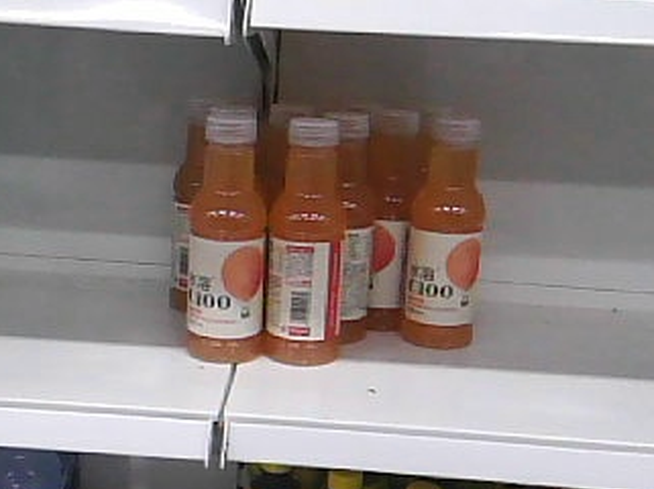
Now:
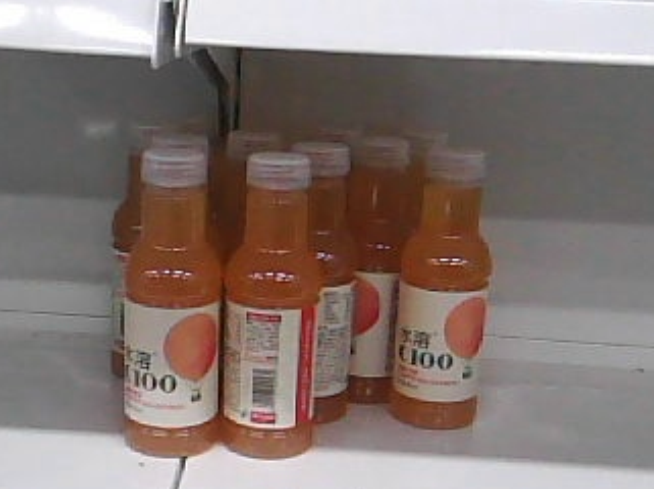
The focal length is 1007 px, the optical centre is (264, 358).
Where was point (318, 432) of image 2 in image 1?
[342, 349]
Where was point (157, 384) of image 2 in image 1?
[215, 302]
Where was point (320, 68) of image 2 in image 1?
[346, 54]
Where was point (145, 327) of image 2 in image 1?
[206, 256]
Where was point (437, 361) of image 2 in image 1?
[440, 291]
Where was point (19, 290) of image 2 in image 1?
[90, 241]
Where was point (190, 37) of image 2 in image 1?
[253, 23]
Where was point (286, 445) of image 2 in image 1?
[316, 355]
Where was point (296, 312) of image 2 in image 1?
[326, 245]
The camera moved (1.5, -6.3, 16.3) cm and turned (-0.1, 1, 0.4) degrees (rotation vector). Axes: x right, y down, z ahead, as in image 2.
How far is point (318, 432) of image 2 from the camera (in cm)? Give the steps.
In image 1: (342, 349)
Lens distortion: small
With the camera's turn undone = (342, 349) rotated by (0.1, -1, -0.4) degrees = (324, 347)
Disparity in y = 347 - 432 = -85 px
Pixels from centre = 347 - 358 = -11 px
Depth = (focal length * move down - pixels from centre * move ahead) / disparity = (1007 * (-6.3) - (-11) * 16.3) / (-85) = (-6344.1 - (-179.3)) / (-85) = -6164.8 / (-85) = 72.5 cm
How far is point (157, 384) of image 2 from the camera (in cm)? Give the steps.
In image 1: (215, 302)
Lens distortion: small
With the camera's turn undone = (215, 302) rotated by (0.1, -1, -0.4) degrees = (197, 301)
Disparity in y = 301 - 384 = -83 px
Pixels from centre = 301 - 358 = -57 px
Depth = (focal length * move down - pixels from centre * move ahead) / disparity = (1007 * (-6.3) - (-57) * 16.3) / (-83) = (-6344.1 - (-929.1)) / (-83) = -5415 / (-83) = 65.2 cm
